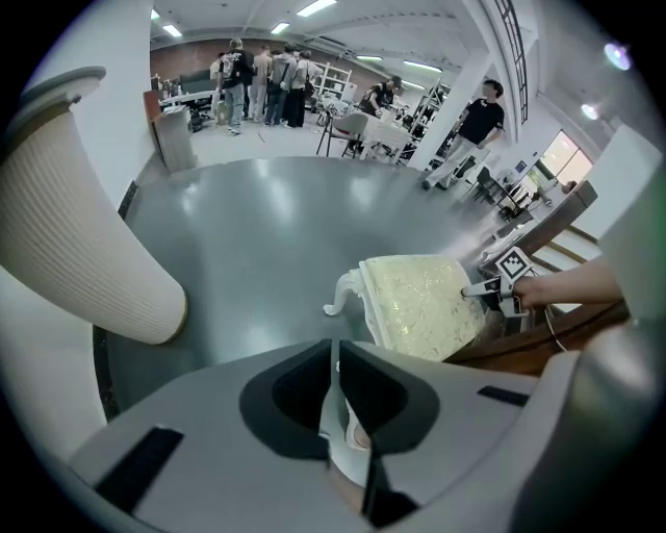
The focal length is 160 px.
The Euclidean distance from the stool @ (423, 307) to the surface at (476, 330) measures 18.5 cm.
Of the surface at (214, 295) and the stool @ (423, 307), the one with the larger depth is the surface at (214, 295).
In camera coordinates, the surface at (245, 178) has a depth of 94.6 cm.
Relative to the camera, the surface at (476, 330) sits at a depth of 30.1 cm.
From the look of it, the surface at (262, 321) is 56.0 cm from the camera.
